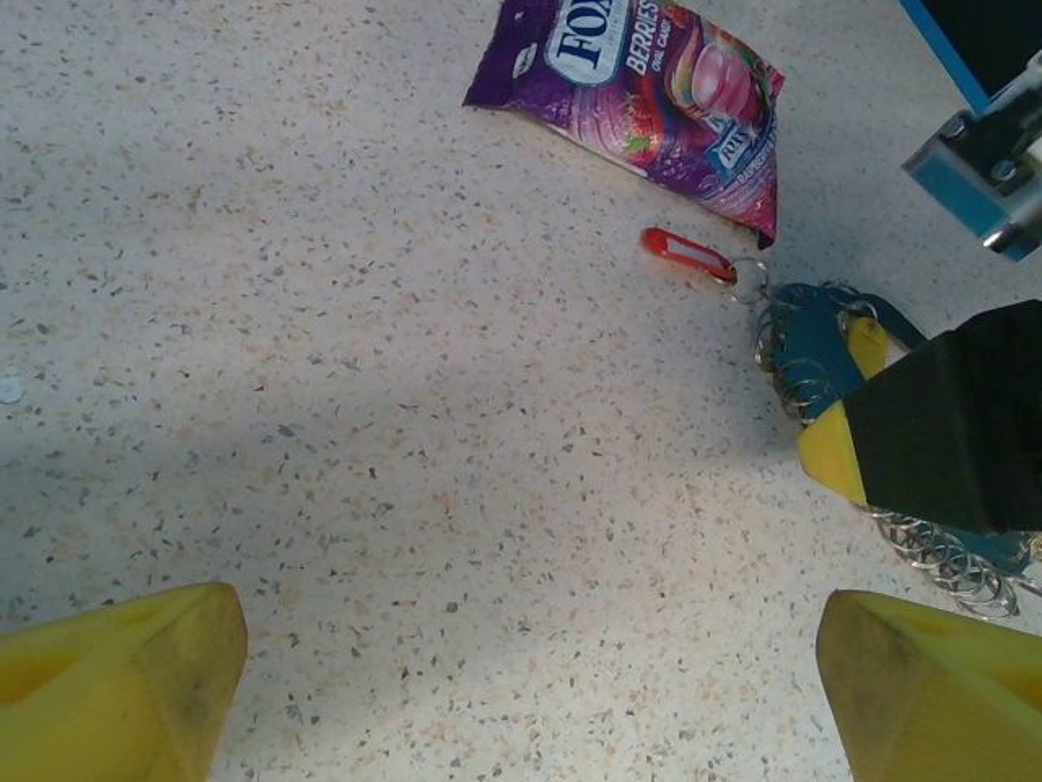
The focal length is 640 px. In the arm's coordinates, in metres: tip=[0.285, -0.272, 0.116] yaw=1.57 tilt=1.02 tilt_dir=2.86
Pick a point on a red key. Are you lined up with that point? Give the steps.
Red key: pixel (687, 254)
Going straight down, the gripper lands at: (377, 669)
Gap right in the image ≈ 0.122 m
Gap up in the image ≈ 0.182 m
Image right, in the arm's axes = (cos(yaw), sin(yaw)) = (cos(1.57), sin(1.57)) = (0.001, 1.000)
Image up, in the arm's axes = (-sin(yaw), cos(yaw)) = (-1.000, 0.001)
Move = gap right · image right + gap up · image up = 0.122 · (0.001, 1.000) + 0.182 · (-1.000, 0.001) = (-0.182, 0.122) m
Goal = tip + move = (0.285, -0.272) + (-0.182, 0.122) = (0.103, -0.150) m
Length of the move = √((-0.182)² + 0.122²) = 0.219 m
Lined up (within 0.02 m)? 0.219 ≥ 0.02, so no
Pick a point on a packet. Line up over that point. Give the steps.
Packet: pixel (635, 83)
Going straight down, the gripper lands at: (377, 669)
Gap right in the image ≈ 0.083 m
Gap up in the image ≈ 0.252 m
Image right, in the arm's axes = (cos(yaw), sin(yaw)) = (cos(1.57), sin(1.57)) = (0.001, 1.000)
Image up, in the arm's axes = (-sin(yaw), cos(yaw)) = (-1.000, 0.001)
Move = gap right · image right + gap up · image up = 0.083 · (0.001, 1.000) + 0.252 · (-1.000, 0.001) = (-0.252, 0.083) m
Goal = tip + move = (0.285, -0.272) + (-0.252, 0.083) = (0.033, -0.189) m
Length of the move = √((-0.252)² + 0.083²) = 0.265 m
Lined up before moving (within 0.02 m)? 0.265 ≥ 0.02, so no
